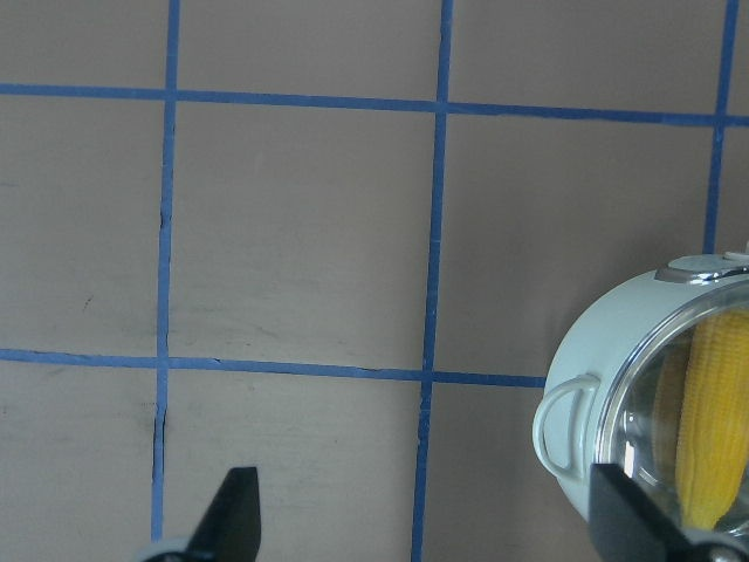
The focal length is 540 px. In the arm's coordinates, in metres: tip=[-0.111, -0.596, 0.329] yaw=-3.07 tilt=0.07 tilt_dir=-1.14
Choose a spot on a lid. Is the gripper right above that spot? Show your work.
Lid: at (674, 418)
Spot straight below the gripper: (401, 333)
Error right in the image ~ 0.225 m
Error up in the image ~ -0.067 m
Image right, in the arm's axes = (cos(yaw), sin(yaw)) = (cos(-3.07), sin(-3.07)) = (-0.997, -0.072)
Image up, in the arm's axes = (-sin(yaw), cos(yaw)) = (0.072, -0.997)
Move = error right * image right + error up * image up = 0.225 * (-0.997, -0.072) + (-0.067) * (0.072, -0.997) = (-0.229, 0.051) m
Goal = tip + move = (-0.111, -0.596) + (-0.229, 0.051) = (-0.340, -0.545) m
Distance to move = sqrt((-0.229)**2 + 0.051**2) = 0.235 m
Lined up (within 0.02 m)? 0.235 >= 0.02, so no
